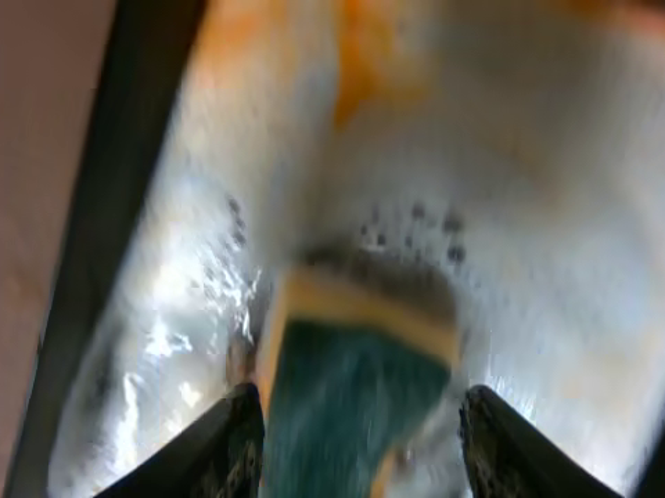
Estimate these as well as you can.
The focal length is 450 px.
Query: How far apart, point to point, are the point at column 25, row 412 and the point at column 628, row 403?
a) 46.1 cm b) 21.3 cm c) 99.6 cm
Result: b) 21.3 cm
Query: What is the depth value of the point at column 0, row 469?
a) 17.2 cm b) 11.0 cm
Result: a) 17.2 cm
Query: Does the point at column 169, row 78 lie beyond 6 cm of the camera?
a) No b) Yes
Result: b) Yes
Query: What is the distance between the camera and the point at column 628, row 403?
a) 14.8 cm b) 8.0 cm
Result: a) 14.8 cm
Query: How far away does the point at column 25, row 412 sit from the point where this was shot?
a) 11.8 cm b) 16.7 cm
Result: b) 16.7 cm
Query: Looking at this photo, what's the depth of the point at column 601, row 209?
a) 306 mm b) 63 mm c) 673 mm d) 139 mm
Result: d) 139 mm
